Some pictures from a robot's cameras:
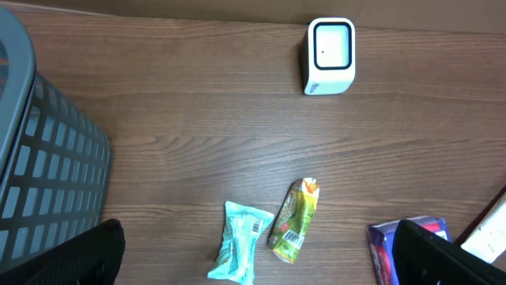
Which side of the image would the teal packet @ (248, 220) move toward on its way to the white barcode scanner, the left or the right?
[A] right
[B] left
A
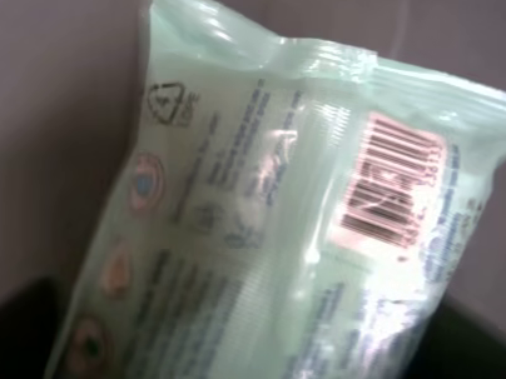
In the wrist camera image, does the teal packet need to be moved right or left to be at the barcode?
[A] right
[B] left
A
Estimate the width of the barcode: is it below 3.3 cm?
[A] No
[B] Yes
B
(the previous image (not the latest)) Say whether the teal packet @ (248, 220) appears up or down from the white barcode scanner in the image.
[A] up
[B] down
B
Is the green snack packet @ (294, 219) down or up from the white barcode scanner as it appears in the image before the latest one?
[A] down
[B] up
A
